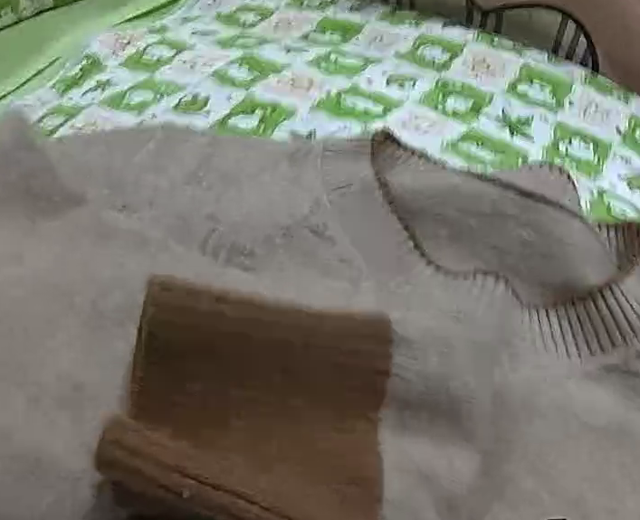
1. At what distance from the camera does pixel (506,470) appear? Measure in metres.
Roughly 0.159 metres.
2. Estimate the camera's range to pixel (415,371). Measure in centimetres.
Around 18.5 centimetres.
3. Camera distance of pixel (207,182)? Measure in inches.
10.2 inches from the camera.
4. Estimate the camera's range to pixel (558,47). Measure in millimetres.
That's 379 millimetres.
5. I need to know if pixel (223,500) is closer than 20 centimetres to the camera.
Yes.
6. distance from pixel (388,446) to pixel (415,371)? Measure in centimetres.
Estimated: 3.1 centimetres.
